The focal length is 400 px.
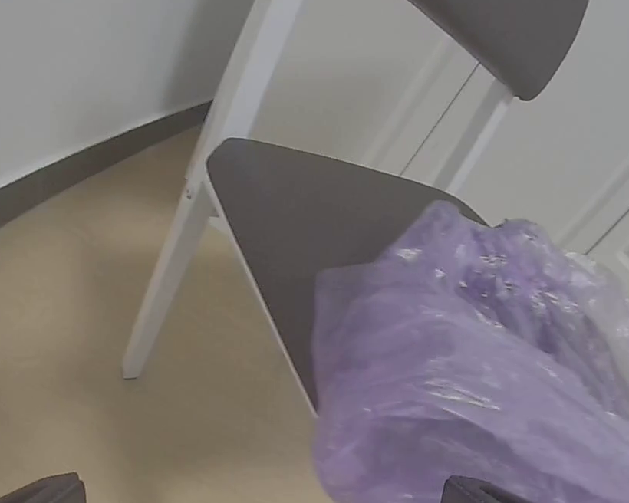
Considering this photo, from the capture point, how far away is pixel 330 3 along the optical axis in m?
0.646

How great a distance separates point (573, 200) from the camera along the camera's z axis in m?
0.701

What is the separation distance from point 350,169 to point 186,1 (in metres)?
0.780

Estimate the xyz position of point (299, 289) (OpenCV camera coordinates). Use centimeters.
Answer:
(-0.8, 2.1, 22.5)

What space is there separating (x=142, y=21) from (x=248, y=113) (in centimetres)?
64.1

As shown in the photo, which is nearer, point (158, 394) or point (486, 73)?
point (158, 394)

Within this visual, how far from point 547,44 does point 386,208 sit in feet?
0.993

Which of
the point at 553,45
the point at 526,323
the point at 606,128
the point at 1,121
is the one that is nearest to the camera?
the point at 526,323

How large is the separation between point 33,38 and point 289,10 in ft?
1.641

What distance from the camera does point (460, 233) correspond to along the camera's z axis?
0.824 feet

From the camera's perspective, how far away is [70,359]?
52.2 cm

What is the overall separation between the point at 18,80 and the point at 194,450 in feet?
2.171

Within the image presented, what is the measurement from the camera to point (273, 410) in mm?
653

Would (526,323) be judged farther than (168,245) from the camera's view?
No

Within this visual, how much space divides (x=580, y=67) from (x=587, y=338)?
538 millimetres

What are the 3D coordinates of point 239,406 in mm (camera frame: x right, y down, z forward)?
(-122, 259, 622)

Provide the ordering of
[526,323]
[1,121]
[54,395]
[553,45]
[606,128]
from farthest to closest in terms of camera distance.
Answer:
[606,128] > [1,121] > [54,395] > [553,45] > [526,323]

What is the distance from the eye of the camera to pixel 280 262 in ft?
0.766

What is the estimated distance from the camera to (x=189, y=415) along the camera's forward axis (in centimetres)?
56.4

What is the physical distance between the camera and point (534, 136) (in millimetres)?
671

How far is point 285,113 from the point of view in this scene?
0.758 m

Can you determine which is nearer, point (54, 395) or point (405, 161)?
point (54, 395)

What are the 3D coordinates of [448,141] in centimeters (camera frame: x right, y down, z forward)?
(24.8, -20.3, 71.8)
